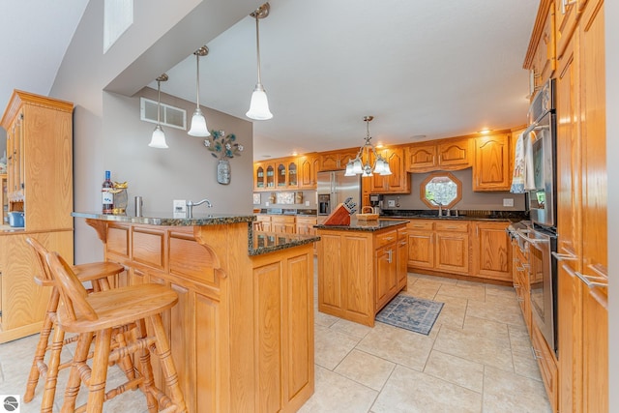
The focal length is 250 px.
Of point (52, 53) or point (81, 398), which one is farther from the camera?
point (52, 53)

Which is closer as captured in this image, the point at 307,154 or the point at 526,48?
the point at 526,48

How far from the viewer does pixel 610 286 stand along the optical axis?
1.91 feet

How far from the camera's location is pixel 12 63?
2746 millimetres

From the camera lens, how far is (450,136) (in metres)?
4.13

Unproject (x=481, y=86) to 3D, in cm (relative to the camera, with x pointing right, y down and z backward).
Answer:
(164, -114, -240)

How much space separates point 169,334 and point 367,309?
1.69 meters

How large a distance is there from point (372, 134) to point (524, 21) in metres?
2.52

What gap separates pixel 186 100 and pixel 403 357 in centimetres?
315

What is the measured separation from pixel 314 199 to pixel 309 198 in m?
0.17

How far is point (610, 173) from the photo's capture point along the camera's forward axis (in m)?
0.60

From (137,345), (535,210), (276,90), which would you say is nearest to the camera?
(137,345)

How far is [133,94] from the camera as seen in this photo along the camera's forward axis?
2.14 m

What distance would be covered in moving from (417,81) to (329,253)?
6.03 feet

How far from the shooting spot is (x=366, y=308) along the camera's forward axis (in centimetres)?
241

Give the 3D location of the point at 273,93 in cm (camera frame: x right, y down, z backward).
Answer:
(-37, -115, -256)

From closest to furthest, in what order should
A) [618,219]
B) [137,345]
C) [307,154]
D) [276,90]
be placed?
1. [618,219]
2. [137,345]
3. [276,90]
4. [307,154]

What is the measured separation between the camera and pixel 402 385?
1612mm

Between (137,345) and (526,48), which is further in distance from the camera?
(526,48)

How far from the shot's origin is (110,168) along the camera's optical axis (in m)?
2.06

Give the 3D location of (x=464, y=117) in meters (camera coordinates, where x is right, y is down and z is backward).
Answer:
(2.00, -1.15, -3.24)

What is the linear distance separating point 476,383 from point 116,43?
3.40 meters

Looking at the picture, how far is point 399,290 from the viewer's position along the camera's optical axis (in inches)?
125
